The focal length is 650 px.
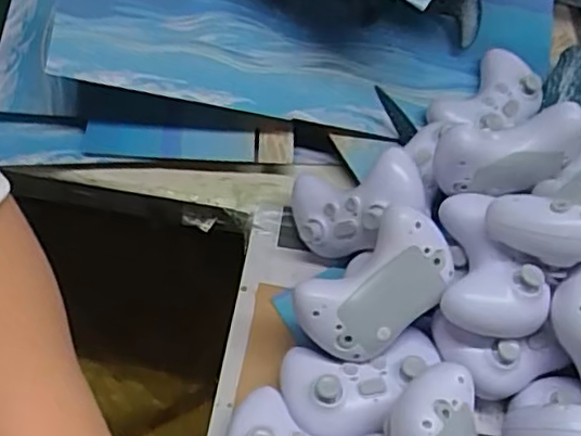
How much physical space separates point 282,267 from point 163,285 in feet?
1.133

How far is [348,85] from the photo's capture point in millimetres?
599

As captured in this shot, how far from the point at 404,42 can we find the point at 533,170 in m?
0.197

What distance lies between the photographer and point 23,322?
23.7cm

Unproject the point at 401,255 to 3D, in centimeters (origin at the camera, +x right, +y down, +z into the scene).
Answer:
(7.5, 2.5, 44.4)

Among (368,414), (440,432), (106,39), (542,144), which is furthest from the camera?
(106,39)

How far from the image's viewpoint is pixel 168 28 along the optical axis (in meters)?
0.557

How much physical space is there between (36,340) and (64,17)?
1.230 ft

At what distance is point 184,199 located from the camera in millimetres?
578

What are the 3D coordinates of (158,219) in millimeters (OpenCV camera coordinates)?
(-122, 2, 604)

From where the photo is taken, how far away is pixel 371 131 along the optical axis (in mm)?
606

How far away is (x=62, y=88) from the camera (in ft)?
1.913

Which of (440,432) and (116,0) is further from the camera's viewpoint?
(116,0)

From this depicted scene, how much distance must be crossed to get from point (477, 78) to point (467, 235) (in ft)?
0.726

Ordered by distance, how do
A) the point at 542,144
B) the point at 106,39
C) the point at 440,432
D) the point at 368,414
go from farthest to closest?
the point at 106,39 > the point at 542,144 > the point at 368,414 > the point at 440,432

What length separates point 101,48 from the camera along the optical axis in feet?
1.774

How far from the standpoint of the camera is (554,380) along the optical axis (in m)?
0.476

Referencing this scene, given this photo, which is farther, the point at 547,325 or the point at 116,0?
the point at 116,0

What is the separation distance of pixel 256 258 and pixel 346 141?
0.462 feet

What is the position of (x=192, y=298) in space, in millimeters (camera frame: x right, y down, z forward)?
(-128, 105, 850)

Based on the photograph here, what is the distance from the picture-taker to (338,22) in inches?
23.77

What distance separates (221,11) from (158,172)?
153 millimetres
